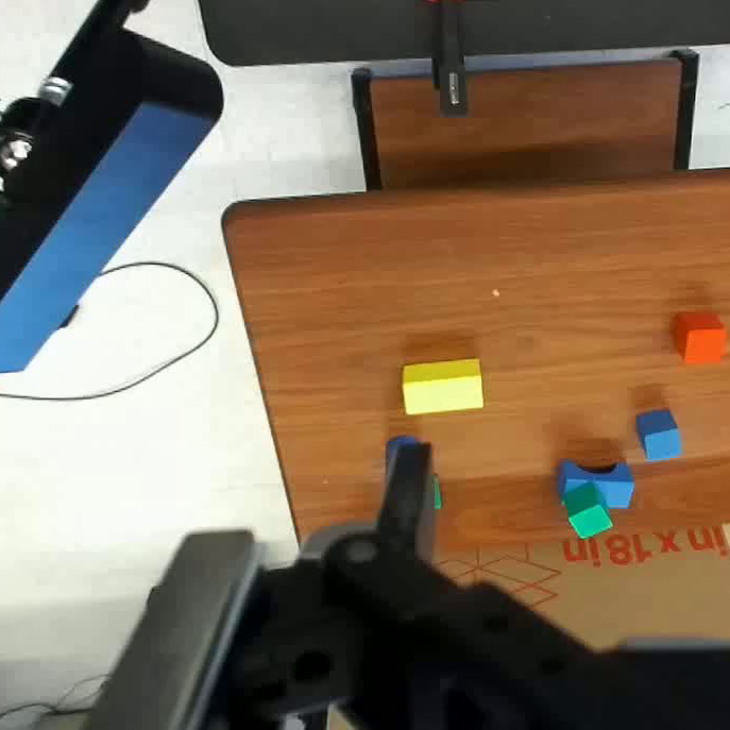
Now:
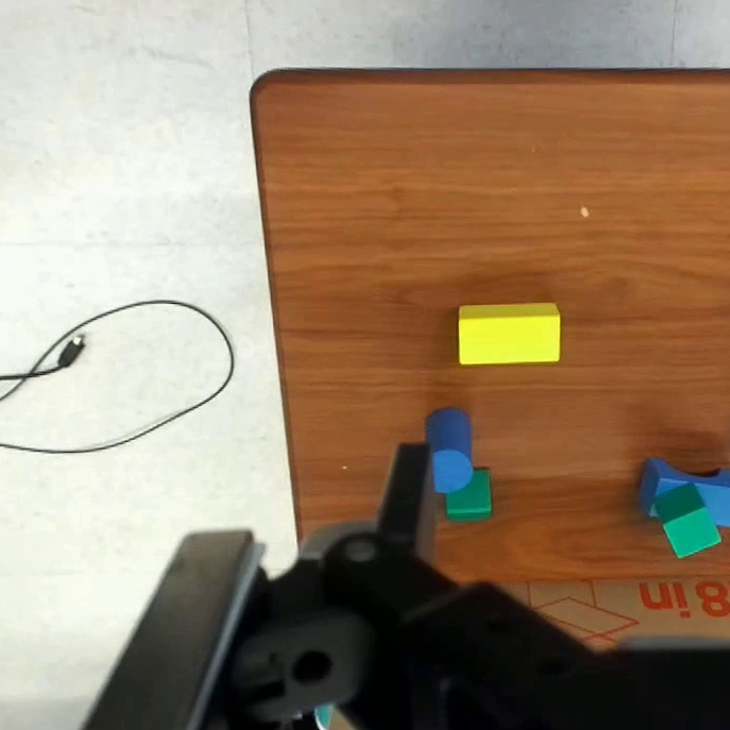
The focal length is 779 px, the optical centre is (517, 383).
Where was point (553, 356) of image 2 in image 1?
[478, 403]
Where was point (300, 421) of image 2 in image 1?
[288, 452]
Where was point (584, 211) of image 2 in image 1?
[496, 292]
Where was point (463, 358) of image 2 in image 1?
[409, 409]
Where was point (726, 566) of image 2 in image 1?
[626, 527]
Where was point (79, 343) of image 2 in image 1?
[75, 305]
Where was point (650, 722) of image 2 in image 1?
on the gripper
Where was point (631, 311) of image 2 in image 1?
[539, 359]
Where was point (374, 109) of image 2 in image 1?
[321, 232]
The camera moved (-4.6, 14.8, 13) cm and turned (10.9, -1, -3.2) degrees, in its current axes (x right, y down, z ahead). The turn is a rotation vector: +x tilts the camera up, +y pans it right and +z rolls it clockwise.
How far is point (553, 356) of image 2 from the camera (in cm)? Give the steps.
Match in image 1: (478, 403)
Lens distortion: small
Corrected for the turn = (478, 403) rotated by (-10.9, 1, 3.2) degrees = (486, 552)
Disparity in y = 552 - 356 = 196 px
Pixels from centre = 552 - 383 = 169 px
Depth = (focal length * move down - pixels from centre * move ahead) / disparity = (779 * 14.8 - 169 * 13) / 196 = (11529.2 - 2197) / 196 = 9332.2 / 196 = 47.6 cm
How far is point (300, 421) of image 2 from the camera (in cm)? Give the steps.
Match in image 1: (288, 452)
Lens distortion: small
Corrected for the turn = (288, 452) rotated by (-10.9, 1, 3.2) degrees = (287, 592)
Disparity in y = 592 - 421 = 171 px
Pixels from centre = 592 - 383 = 209 px
Depth = (focal length * move down - pixels from centre * move ahead) / disparity = (779 * 14.8 - 209 * 13) / 171 = (11529.2 - 2717) / 171 = 8812.2 / 171 = 51.5 cm
